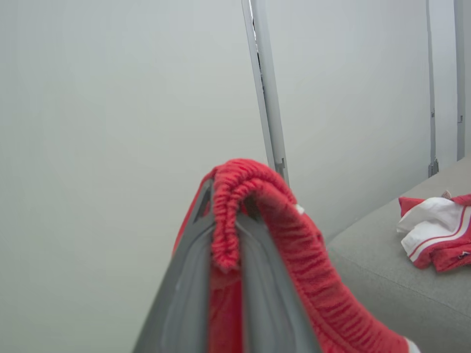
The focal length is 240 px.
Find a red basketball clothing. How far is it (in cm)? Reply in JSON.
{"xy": [463, 229], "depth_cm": 39.5}
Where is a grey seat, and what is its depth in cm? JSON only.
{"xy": [470, 309], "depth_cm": 33.0}
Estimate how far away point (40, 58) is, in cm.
45.5
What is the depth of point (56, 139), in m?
0.484
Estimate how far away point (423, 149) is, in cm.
120.0
